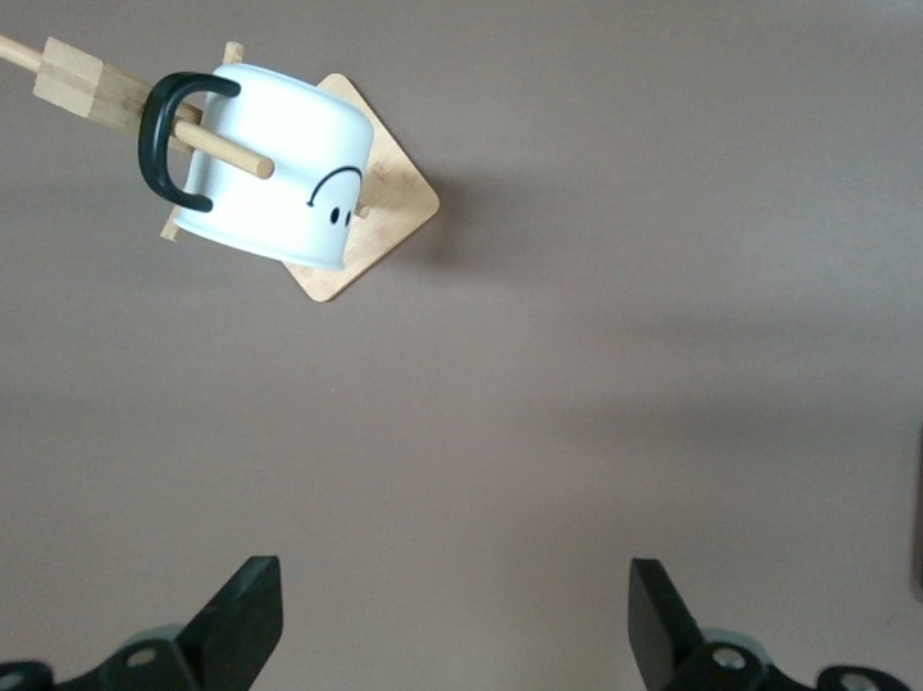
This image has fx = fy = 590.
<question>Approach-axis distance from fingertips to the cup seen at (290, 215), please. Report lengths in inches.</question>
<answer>Around 5.7 in.</answer>
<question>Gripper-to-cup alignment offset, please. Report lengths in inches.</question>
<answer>Left 3.6 in / up 5.0 in.</answer>
